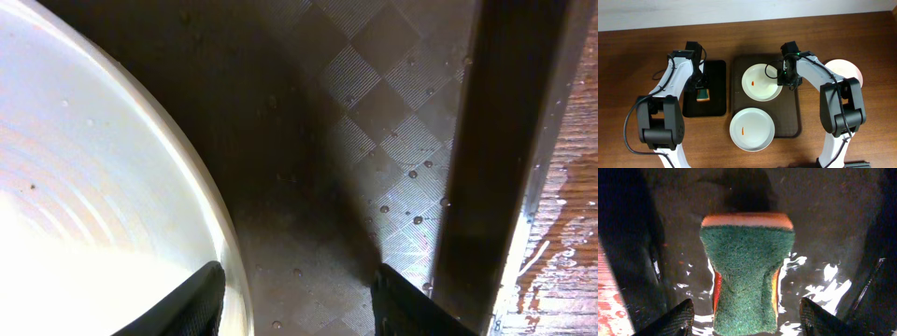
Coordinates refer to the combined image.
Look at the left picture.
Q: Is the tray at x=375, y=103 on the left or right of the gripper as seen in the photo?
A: Right
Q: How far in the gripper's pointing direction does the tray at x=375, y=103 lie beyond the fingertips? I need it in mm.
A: 11 mm
